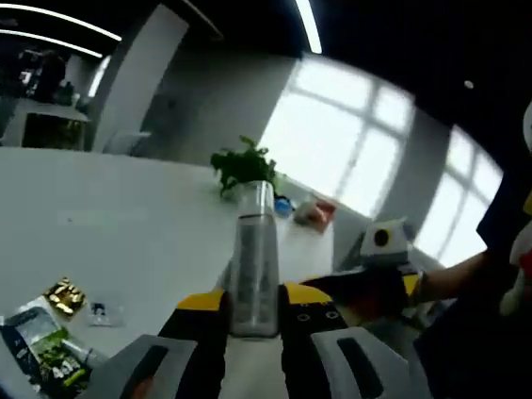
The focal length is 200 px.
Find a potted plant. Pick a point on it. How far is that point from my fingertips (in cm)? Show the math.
Where the fingertips would meet: pixel (238, 271), depth ~ 12.4 cm
Potted plant: pixel (239, 167), depth ~ 100.3 cm
Forward = object depth - fingertip depth = 100.3 - 12.4 = 87.9 cm
Right of the fingertips ~ -1.4 cm
Down from the fingertips ~ -18.7 cm
Distance = sqrt(forward**2 + right**2 + down**2) = sqrt(87.9**2 + (-1.4)**2 + (-18.7)**2) = 89.9 cm
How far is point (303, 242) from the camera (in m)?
0.93
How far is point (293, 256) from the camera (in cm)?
73.3
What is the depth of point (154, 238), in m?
0.48
